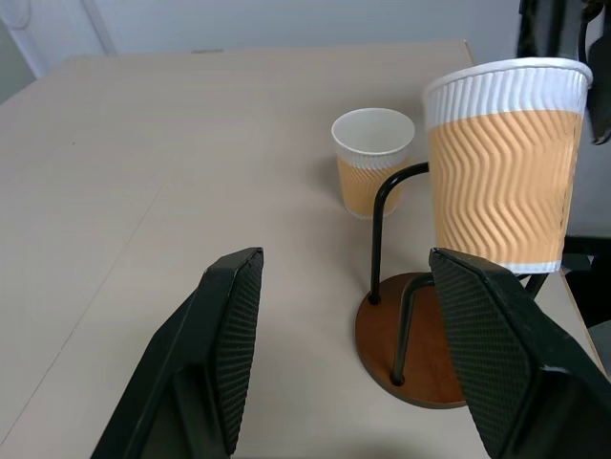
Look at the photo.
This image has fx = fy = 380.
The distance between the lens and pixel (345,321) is 29.7 centimeters.
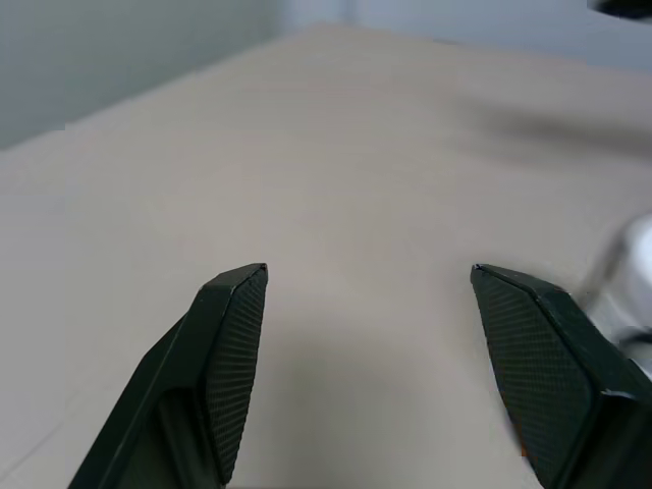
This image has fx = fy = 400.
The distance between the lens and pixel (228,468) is 7.0 centimeters.
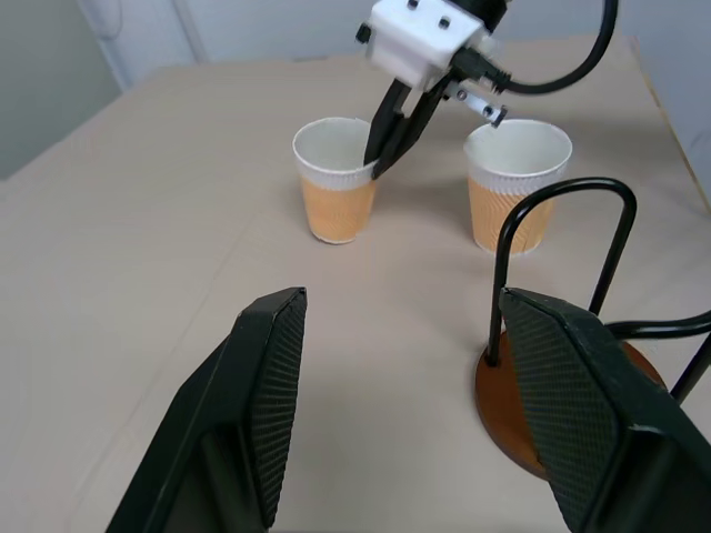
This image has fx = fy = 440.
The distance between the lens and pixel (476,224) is 34.9 centimeters.
